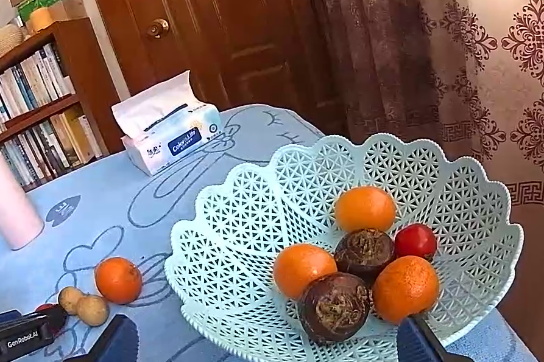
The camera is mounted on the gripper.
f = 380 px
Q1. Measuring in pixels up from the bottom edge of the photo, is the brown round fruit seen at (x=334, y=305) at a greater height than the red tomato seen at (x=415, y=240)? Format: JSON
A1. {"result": "no"}

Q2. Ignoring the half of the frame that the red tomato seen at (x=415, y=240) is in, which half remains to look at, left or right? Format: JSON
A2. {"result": "left"}

